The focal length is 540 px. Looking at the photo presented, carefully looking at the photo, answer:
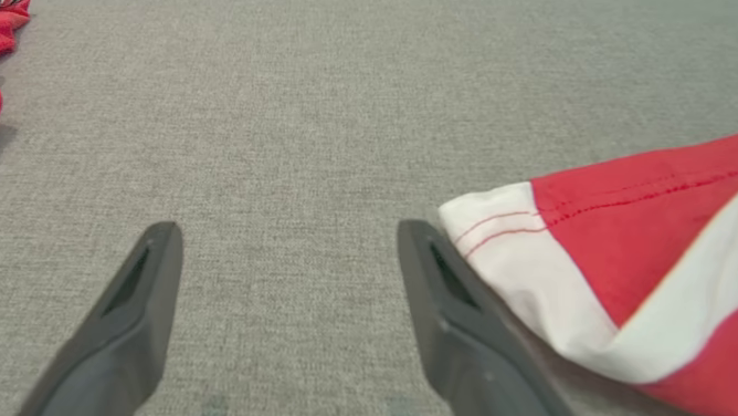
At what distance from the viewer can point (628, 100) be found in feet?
0.802

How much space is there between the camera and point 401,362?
0.152 meters

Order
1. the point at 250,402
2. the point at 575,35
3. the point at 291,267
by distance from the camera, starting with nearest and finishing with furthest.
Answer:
the point at 250,402, the point at 291,267, the point at 575,35

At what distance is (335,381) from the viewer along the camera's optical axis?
0.484 feet

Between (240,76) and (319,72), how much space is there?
0.037 meters

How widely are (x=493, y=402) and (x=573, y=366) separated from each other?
0.312 ft

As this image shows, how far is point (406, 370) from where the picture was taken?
0.151 m

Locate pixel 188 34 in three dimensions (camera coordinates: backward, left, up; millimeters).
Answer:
(-274, 95, 91)

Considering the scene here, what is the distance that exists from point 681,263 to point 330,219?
9.9cm

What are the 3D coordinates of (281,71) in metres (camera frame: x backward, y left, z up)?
(-0.247, 0.041, 0.063)

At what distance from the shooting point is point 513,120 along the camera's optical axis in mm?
229

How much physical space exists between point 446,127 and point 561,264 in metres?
0.078

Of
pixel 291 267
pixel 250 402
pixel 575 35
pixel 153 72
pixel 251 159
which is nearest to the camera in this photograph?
pixel 250 402

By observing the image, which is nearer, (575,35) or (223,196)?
(223,196)

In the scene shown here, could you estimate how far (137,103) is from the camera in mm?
224

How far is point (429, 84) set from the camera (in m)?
0.245

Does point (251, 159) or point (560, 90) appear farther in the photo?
point (560, 90)

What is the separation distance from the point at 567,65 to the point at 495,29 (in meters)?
0.046

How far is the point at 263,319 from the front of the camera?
157mm

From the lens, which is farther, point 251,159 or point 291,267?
point 251,159

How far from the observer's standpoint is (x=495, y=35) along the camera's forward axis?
11.16 inches

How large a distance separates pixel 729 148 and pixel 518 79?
0.084 meters

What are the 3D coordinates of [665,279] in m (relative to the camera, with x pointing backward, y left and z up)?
(-0.148, -0.074, -0.018)
